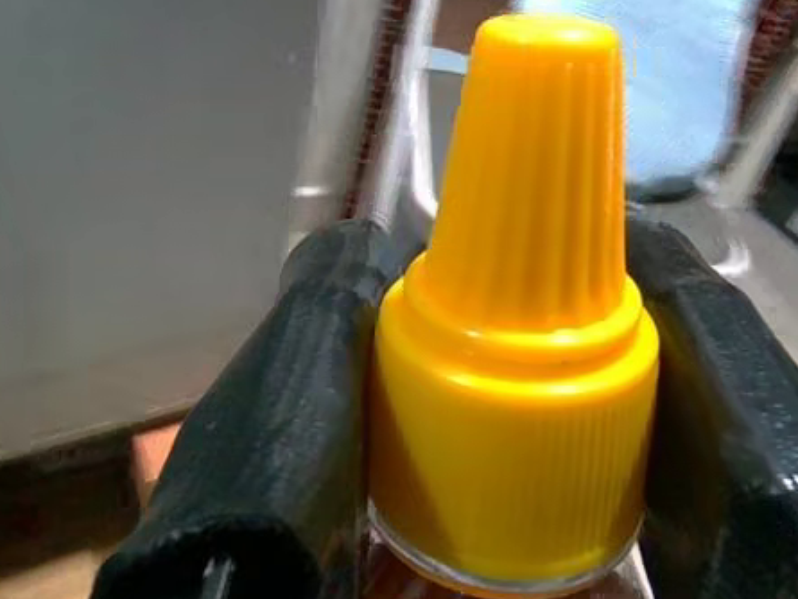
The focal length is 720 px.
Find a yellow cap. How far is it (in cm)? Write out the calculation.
Location: (513, 381)
Edges: (491, 594), (549, 17)
Size in pixels = sqrt((549 - 491)**2 + (594 - 17)**2) = 580 px
Actual size ~ 5.5 cm
Distance = focal length * actual size / size in pixels = 720 * 5.5 / 580 = 6.8 cm
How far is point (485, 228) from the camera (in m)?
0.065
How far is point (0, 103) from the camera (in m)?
0.428
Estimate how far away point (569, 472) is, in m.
0.066
